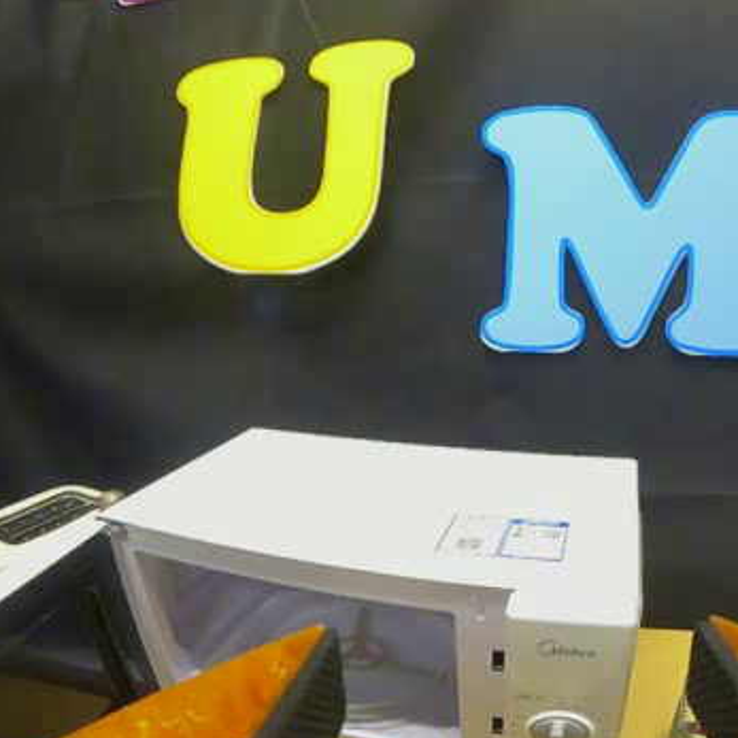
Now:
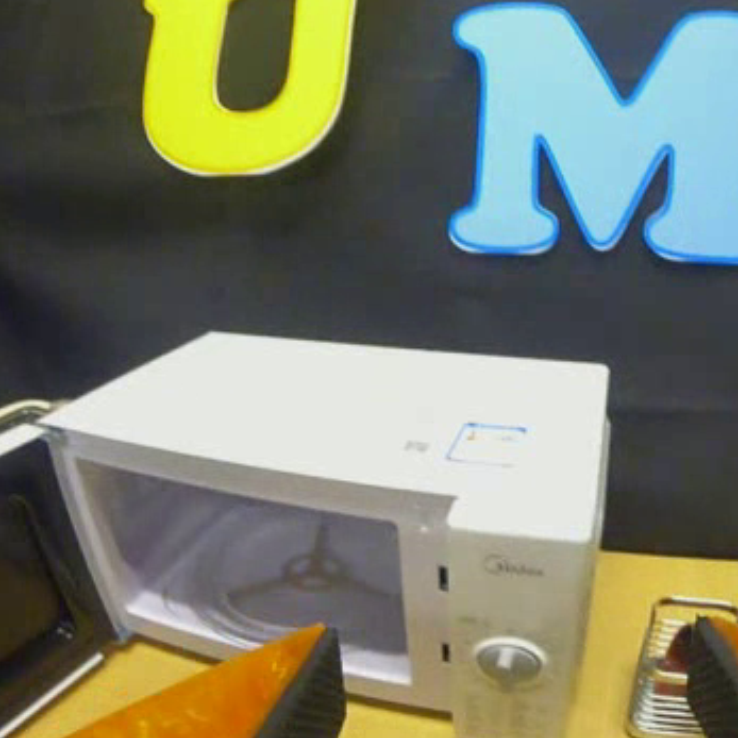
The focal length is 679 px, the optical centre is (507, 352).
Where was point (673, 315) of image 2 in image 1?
[695, 407]
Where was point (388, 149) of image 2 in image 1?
[420, 250]
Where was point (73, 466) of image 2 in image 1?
[133, 559]
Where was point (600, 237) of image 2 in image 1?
[624, 334]
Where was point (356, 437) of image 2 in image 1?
[409, 533]
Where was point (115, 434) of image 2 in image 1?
[175, 530]
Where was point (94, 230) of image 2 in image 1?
[131, 320]
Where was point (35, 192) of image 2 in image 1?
[69, 278]
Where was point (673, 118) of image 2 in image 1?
[692, 218]
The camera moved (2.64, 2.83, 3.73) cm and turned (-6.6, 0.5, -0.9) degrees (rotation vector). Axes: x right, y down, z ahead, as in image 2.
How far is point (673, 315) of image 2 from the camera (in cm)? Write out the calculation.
Same point in image 1: (695, 407)
Lens distortion: too large to triangulate
Depth ≈ 66.7 cm
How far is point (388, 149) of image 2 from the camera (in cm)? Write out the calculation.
Same point in image 1: (420, 250)
Lens distortion: too large to triangulate
Depth ≈ 66.5 cm
